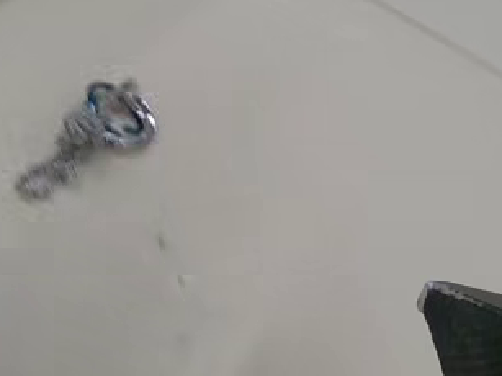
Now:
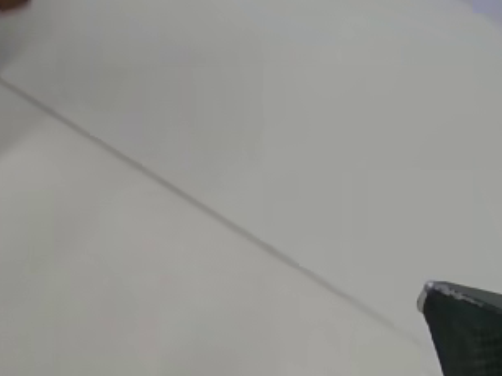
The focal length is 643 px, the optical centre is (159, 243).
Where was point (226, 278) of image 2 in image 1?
[399, 60]
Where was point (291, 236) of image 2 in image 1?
[457, 38]
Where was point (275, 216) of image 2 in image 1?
[440, 21]
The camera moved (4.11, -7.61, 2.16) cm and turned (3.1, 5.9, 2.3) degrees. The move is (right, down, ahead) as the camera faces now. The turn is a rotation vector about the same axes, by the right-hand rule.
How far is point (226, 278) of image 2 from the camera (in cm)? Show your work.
Same point in image 1: (399, 60)
Lens distortion: small
Corrected for the turn = (399, 60) rotated by (-3.1, -5.9, -2.3) degrees = (317, 94)
Parallax in y = 94 − 278 = -184 px
Pixels from centre = 94 − 243 = -149 px
Depth = (focal length × move down − pixels from centre × move ahead) ÷ parallax = (643 × (-7.61) − (-149) × 2.16) ÷ (-184) = (-4893.23 − (-321.84)) ÷ (-184) = -4571.39 ÷ (-184) = 24.8 cm
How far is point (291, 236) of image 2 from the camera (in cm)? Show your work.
Same point in image 1: (457, 38)
Lens distortion: small
Corrected for the turn = (457, 38) rotated by (-3.1, -5.9, -2.3) degrees = (369, 73)
Parallax in y = 73 − 236 = -163 px
Pixels from centre = 73 − 243 = -170 px
Depth = (focal length × move down − pixels from centre × move ahead) ÷ parallax = (643 × (-7.61) − (-170) × 2.16) ÷ (-163) = (-4893.23 − (-367.2)) ÷ (-163) = -4526.03 ÷ (-163) = 27.8 cm
